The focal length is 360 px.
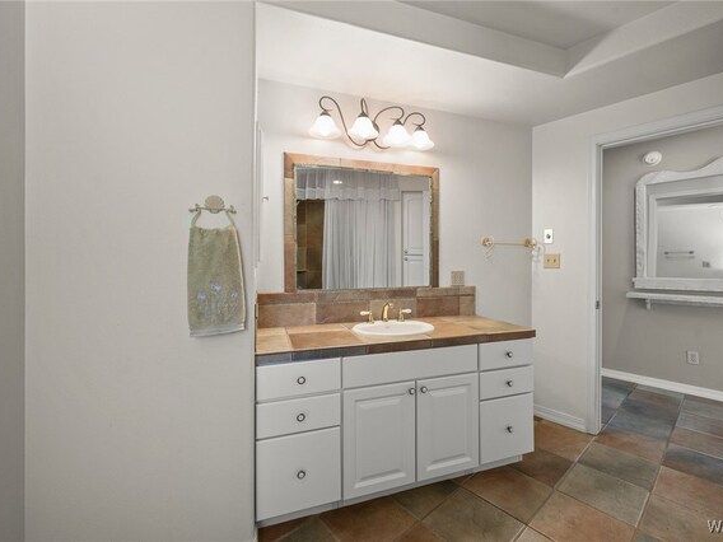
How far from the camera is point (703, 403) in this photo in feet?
9.73

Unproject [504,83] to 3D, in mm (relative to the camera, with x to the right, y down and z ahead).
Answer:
(856, -1119, 2123)

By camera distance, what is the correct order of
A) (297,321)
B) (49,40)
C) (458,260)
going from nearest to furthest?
(49,40) → (297,321) → (458,260)

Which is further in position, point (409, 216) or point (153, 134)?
point (409, 216)

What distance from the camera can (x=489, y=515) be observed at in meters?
1.72

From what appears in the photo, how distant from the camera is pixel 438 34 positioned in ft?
5.78

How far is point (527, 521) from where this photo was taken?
168 cm

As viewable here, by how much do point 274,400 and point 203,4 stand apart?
1620 millimetres

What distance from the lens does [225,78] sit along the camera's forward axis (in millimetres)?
1460

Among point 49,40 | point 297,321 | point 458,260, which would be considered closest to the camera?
point 49,40

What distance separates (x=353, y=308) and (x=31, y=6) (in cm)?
189

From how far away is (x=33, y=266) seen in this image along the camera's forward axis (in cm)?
130

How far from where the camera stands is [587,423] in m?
2.52

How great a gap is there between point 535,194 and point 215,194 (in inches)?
94.9

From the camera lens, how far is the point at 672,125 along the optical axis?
6.99 feet

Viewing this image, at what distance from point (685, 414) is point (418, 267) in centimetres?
248

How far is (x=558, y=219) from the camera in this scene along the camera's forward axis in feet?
8.80

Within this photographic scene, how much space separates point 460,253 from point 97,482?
2307 millimetres

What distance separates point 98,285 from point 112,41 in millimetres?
894

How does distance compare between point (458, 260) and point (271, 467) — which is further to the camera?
point (458, 260)

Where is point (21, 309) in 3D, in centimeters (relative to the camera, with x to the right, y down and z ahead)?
(-118, 13, 128)

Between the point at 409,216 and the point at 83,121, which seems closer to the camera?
the point at 83,121

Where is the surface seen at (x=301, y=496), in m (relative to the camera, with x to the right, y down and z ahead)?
(-0.27, 1.01, 1.62)
